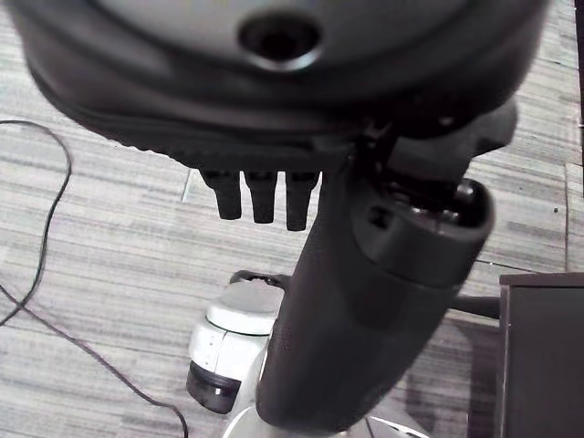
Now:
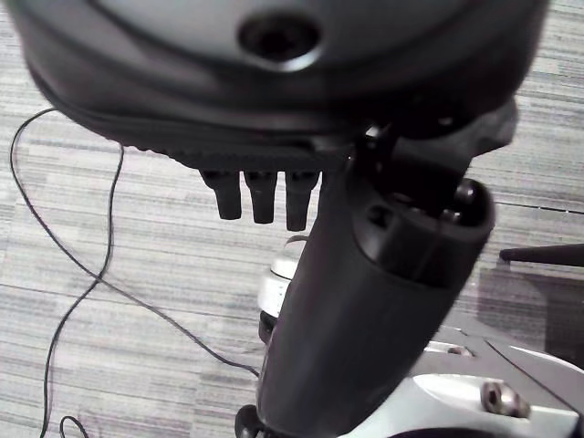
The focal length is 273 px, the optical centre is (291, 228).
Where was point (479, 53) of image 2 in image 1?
on the gripper
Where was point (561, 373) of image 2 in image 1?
out of view
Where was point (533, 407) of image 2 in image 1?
out of view
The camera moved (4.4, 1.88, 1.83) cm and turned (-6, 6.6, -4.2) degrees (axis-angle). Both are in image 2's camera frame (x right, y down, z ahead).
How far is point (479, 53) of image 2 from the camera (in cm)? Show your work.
Match in image 1: it moves with the camera, so can't triangulate
Estimated depth ≈ 4.5 cm
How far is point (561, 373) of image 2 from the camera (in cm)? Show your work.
Match in image 1: out of view, so can't triangulate
Estimated depth ≈ 56.7 cm
